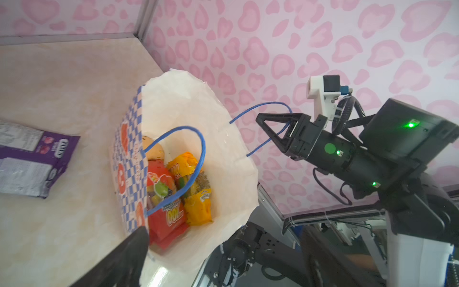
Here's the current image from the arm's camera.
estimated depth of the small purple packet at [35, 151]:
31.6 cm.
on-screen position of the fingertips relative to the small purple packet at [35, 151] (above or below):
Below.
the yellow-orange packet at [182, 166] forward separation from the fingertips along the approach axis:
28.8 cm.
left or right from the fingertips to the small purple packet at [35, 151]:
Left.
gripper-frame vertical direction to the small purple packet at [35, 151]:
Down.
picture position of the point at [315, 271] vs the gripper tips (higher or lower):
Lower.
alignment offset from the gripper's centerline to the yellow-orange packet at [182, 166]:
Left: 10.2 cm, down: 15.0 cm.
